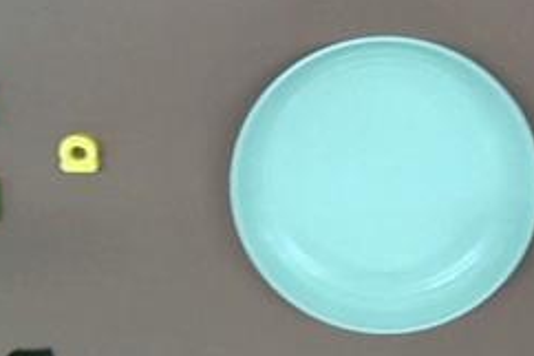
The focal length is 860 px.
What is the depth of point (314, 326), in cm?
59.2
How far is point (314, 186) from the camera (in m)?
0.570
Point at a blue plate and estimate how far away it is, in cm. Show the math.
Pixel: (389, 171)
Edges: (386, 38), (386, 332)
Size in pixels = 332 - 38 = 294 px
Actual size ~ 19.7 cm
Depth = focal length * actual size / size in pixels = 860 * 19.7 / 294 = 57.6 cm
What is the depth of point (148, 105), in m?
0.569
